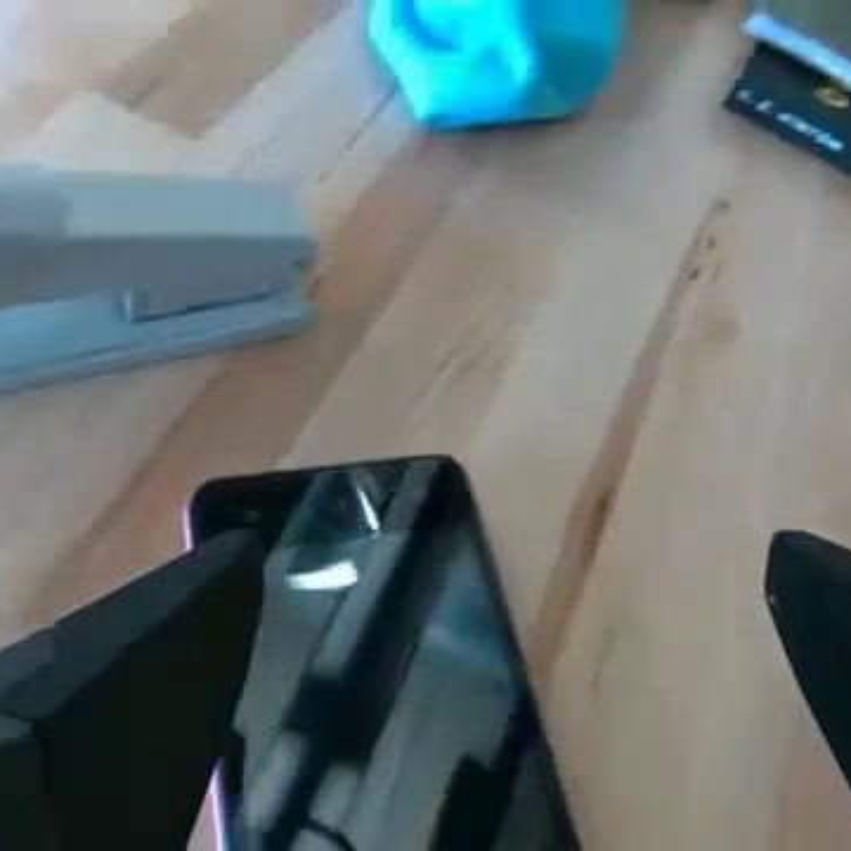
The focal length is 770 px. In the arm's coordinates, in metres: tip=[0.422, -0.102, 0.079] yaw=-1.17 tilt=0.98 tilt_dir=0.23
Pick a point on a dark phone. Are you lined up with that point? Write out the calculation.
Dark phone: pixel (374, 651)
Where the gripper would land if lowered vertically: (400, 710)
Error right in the picture ≈ -0.007 m
Error up in the picture ≈ 0.013 m
Picture right, in the arm's axes = (cos(yaw), sin(yaw)) = (cos(-1.17), sin(-1.17)) = (0.390, -0.921)
Picture up, in the arm's axes = (-sin(yaw), cos(yaw)) = (0.921, 0.390)
Move = error right · picture right + error up · picture up = -0.007 · (0.390, -0.921) + 0.013 · (0.921, 0.390) = (0.009, 0.012) m
New position = tip + move = (0.422, -0.102) + (0.009, 0.012) = (0.431, -0.090) m
Length of the move = √(0.009² + 0.012²) = 0.015 m
Lined up (within 0.02 m)? 0.015 < 0.02, so yes
